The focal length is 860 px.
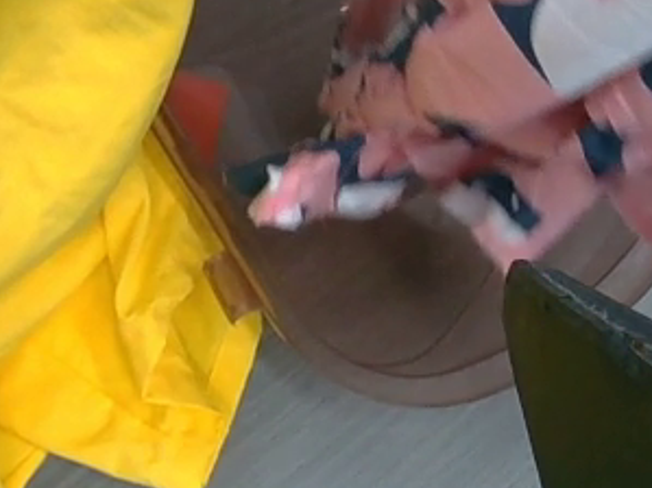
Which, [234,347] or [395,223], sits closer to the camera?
[234,347]

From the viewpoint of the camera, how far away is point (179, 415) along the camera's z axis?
0.518 m

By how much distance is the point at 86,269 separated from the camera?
509 mm

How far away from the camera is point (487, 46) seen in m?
0.276

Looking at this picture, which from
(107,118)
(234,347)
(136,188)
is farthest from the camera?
(234,347)

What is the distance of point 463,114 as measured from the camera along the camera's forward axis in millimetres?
298

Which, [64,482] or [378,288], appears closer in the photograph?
[64,482]

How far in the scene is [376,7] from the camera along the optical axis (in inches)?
14.51

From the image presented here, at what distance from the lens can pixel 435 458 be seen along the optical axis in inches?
21.97

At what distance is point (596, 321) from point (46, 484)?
0.476m

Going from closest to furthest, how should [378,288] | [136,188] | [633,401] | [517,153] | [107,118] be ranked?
[633,401] → [517,153] → [107,118] → [136,188] → [378,288]

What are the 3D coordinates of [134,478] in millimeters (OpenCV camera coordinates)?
(-113, 137, 510)

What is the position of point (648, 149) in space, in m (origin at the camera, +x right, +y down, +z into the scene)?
(0.099, -0.030, 0.269)

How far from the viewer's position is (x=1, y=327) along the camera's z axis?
0.464 metres

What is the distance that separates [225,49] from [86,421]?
275mm

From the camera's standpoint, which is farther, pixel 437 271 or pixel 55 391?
pixel 437 271

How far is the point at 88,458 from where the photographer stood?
51.4cm

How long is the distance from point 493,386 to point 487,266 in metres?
0.128

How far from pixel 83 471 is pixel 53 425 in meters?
0.035

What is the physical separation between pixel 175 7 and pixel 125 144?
7.7cm

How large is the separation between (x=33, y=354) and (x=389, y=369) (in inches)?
8.80

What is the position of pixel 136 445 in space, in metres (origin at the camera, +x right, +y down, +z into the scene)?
(-0.113, 0.119, 0.512)

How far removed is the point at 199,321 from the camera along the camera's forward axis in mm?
537
